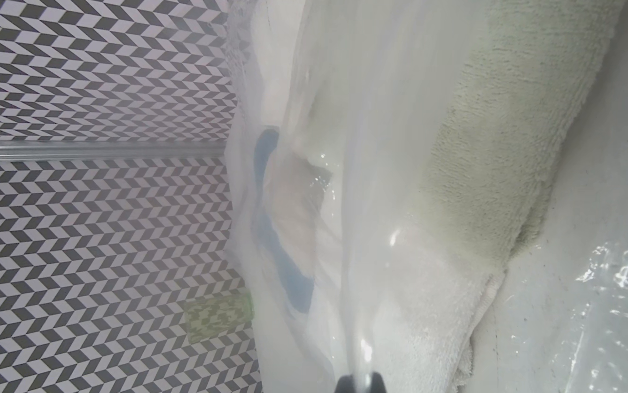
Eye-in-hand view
depth reading for the towel at <525, 109>:
14 centimetres
the spot at <116, 365> camera distance:
64 centimetres
Euclidean distance the towel at <525, 109> to the spot at <617, 325>:
9 centimetres
3D dist the spot at <523, 294> to the spot at <116, 365>:
75 centimetres
the spot at <613, 240> z-depth:
12 centimetres
